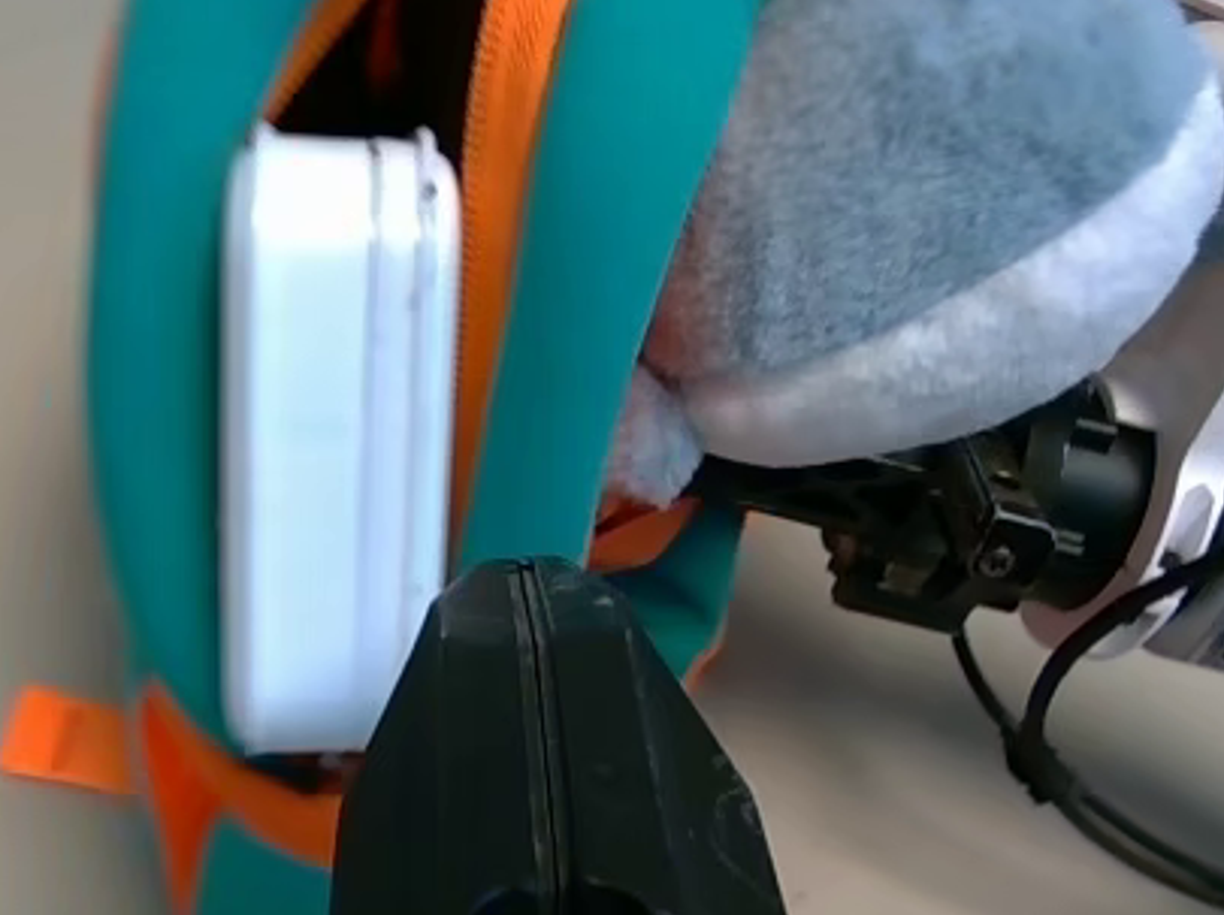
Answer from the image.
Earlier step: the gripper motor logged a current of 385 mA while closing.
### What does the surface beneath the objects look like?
It is a plain, pale beige or off-white surface.

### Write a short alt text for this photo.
A black gripper in front of an open teal and orange bag holding a white box, with a grey and white plush item beside it.

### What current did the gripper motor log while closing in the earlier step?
The gripper motor logged 385 mA while closing.

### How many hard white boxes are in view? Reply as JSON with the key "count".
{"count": 1}

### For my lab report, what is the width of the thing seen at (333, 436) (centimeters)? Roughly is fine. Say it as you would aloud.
Three centimetres

